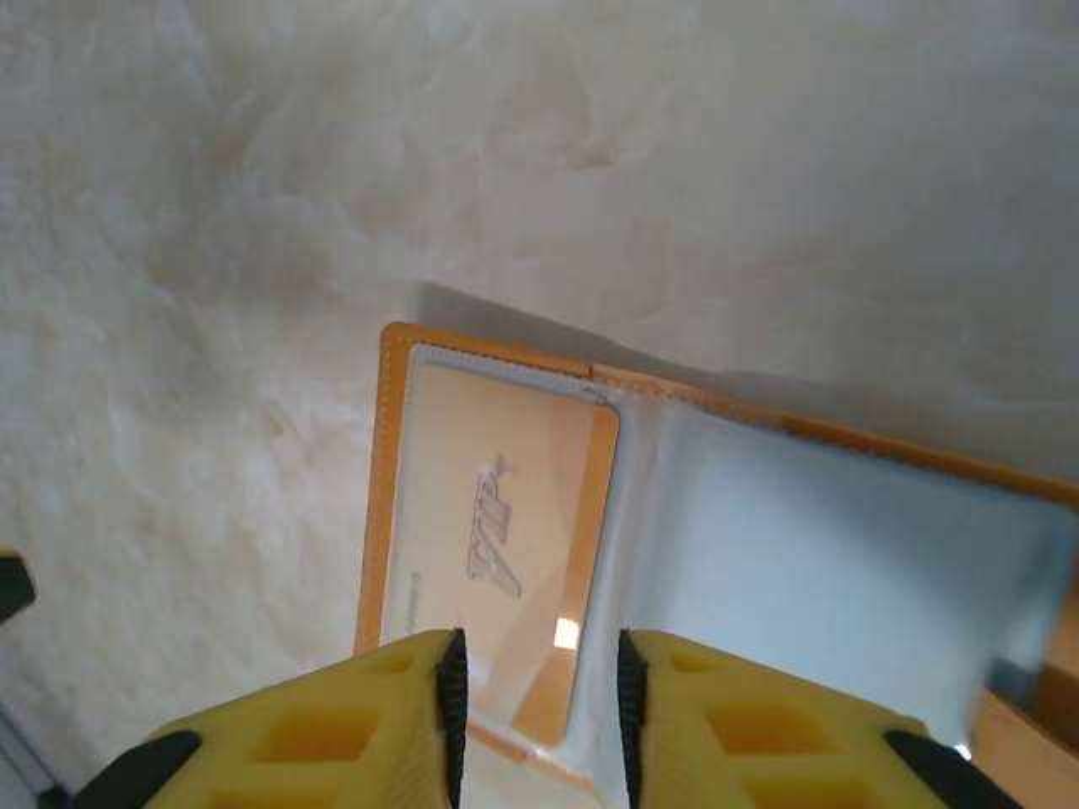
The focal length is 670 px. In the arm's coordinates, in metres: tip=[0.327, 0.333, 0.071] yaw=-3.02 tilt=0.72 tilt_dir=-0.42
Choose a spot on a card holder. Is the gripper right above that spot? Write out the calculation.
Card holder: pixel (675, 538)
Spot straight below the gripper: (688, 567)
Error right in the image ~ -0.003 m
Error up in the image ~ 0.005 m
Image right, in the arm's axes = (cos(yaw), sin(yaw)) = (cos(-3.02), sin(-3.02)) = (-0.993, -0.121)
Image up, in the arm's axes = (-sin(yaw), cos(yaw)) = (0.121, -0.993)
Move = error right * image right + error up * image up = -0.003 * (-0.993, -0.121) + 0.005 * (0.121, -0.993) = (0.004, -0.005) m
Target = tip + move = (0.327, 0.333) + (0.004, -0.005) = (0.331, 0.328) m
Distance to move = sqrt(0.004**2 + (-0.005)**2) = 0.006 m
Lined up (within 0.02 m)? 0.006 < 0.02, so yes
